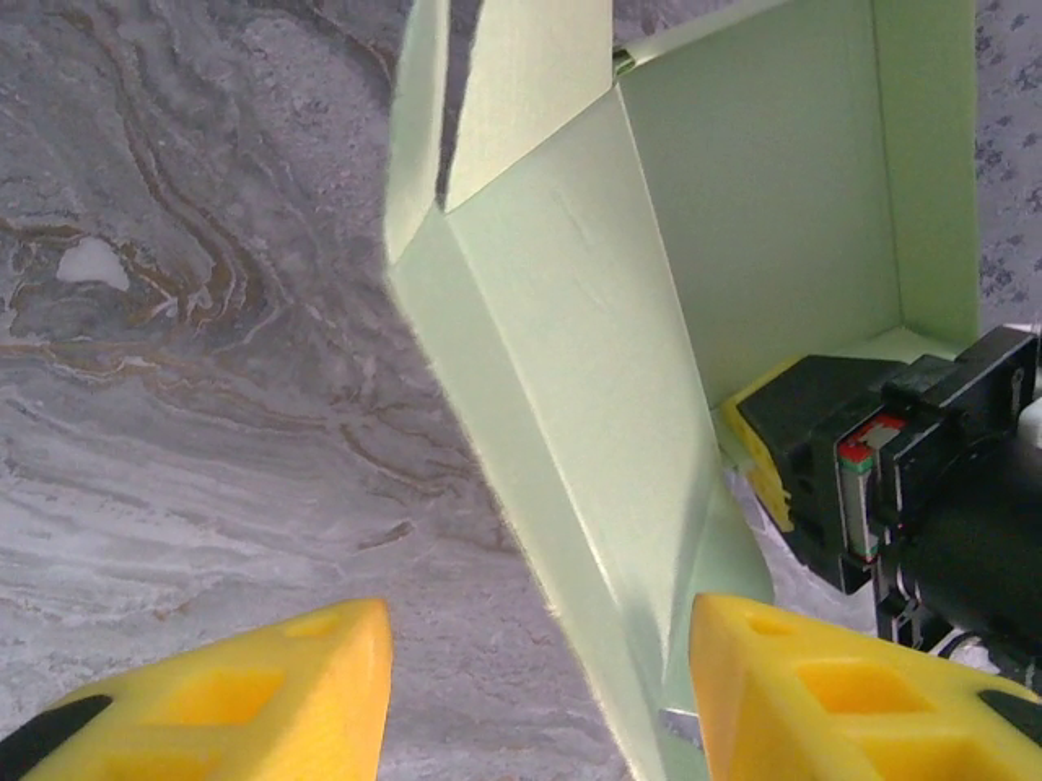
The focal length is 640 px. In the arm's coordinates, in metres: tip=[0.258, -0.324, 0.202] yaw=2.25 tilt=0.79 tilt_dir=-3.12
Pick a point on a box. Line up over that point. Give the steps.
Box: pixel (718, 202)
Spot straight below the gripper: (293, 540)
Offset right in the image ≈ 0.114 m
Offset up in the image ≈ 0.117 m
Image right, in the arm's axes = (cos(yaw), sin(yaw)) = (cos(2.25), sin(2.25)) = (-0.628, 0.778)
Image up, in the arm's axes = (-sin(yaw), cos(yaw)) = (-0.778, -0.628)
Move = offset right · image right + offset up · image up = 0.114 · (-0.628, 0.778) + 0.117 · (-0.778, -0.628) = (-0.163, 0.015) m
Goal = tip + move = (0.258, -0.324) + (-0.163, 0.015) = (0.095, -0.309) m
Length of the move = √((-0.163)² + 0.015²) = 0.164 m
Lined up before moving (within 0.02 m)? 0.164 ≥ 0.02, so no
